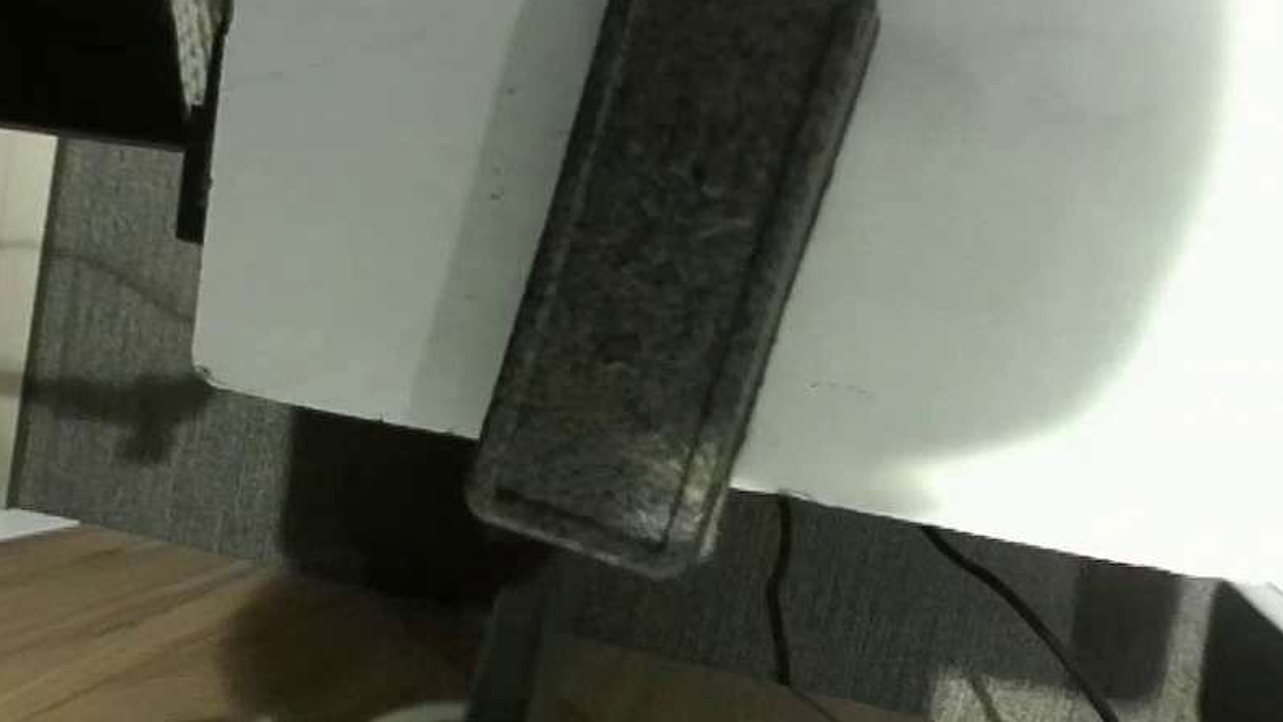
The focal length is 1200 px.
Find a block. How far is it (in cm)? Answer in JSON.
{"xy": [674, 244], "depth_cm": 24.7}
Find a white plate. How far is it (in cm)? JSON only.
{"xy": [1050, 129], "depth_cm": 25.7}
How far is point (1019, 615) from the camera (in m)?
1.167
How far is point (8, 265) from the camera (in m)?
1.285
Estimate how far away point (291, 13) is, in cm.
28.0
